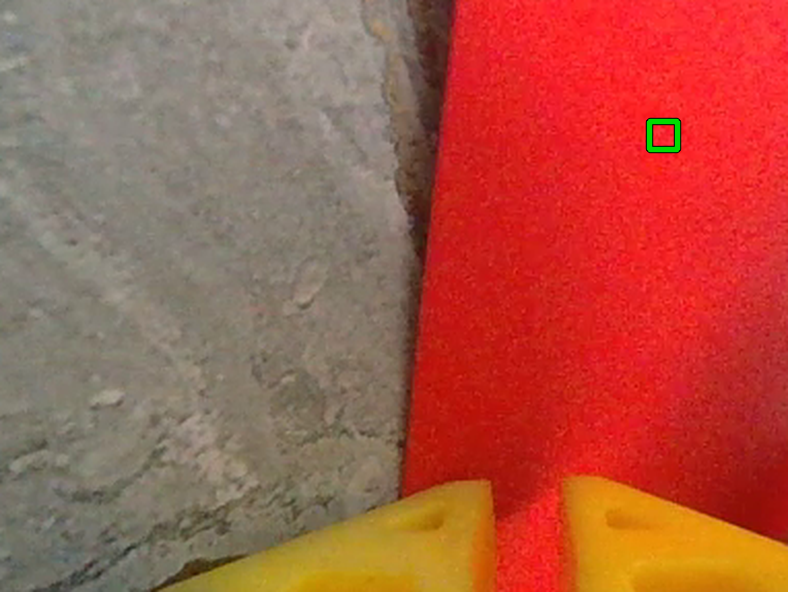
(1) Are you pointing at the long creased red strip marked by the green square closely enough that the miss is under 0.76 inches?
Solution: nope
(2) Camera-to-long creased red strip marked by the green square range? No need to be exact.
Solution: 4 inches
